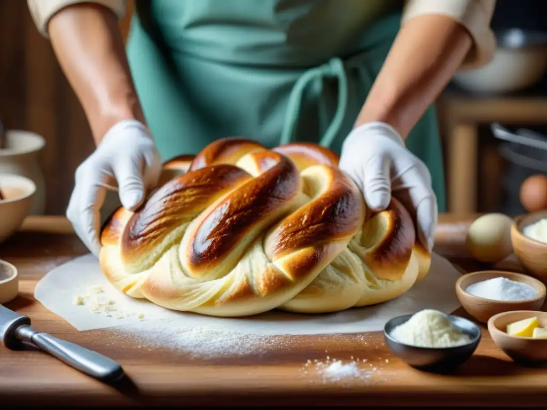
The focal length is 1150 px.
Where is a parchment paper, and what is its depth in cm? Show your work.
Location: (264, 325)
Endpoints: (34, 296), (458, 306)
Span in the image = √((458 − 34)² + (306 − 296)²) = 424 px
Actual span ≈ 40.5 cm
Distance = focal length × actual span ÷ span in the image = 1150 × 40.5 ÷ 424 = 109.8 cm
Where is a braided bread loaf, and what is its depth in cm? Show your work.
Location: (260, 236)
Endpoints: (102, 230), (428, 252)
Span in the image = √((428 − 102)² + (252 − 230)²) = 327 px
Actual span ≈ 30.7 cm
Distance = focal length × actual span ÷ span in the image = 1150 × 30.7 ÷ 327 = 108.0 cm
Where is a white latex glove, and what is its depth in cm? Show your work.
Location: (111, 172)
Endpoints: (76, 233), (146, 127)
Span in the image = √((146 − 76)² + (233 − 127)²) = 127 px
Actual span ≈ 13.0 cm
Distance = focal length × actual span ÷ span in the image = 1150 × 13.0 ÷ 127 = 117.7 cm
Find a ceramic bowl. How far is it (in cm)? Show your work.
Location: (430, 354)
Endpoints: (385, 344), (476, 347)
Span in the image = √((476 − 385)² + (347 − 344)²) = 91 px
Actual span ≈ 7.5 cm
Distance = focal length × actual span ÷ span in the image = 1150 × 7.5 ÷ 91 = 94.8 cm
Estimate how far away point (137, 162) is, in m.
1.17
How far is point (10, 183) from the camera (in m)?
1.31
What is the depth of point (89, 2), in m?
1.33
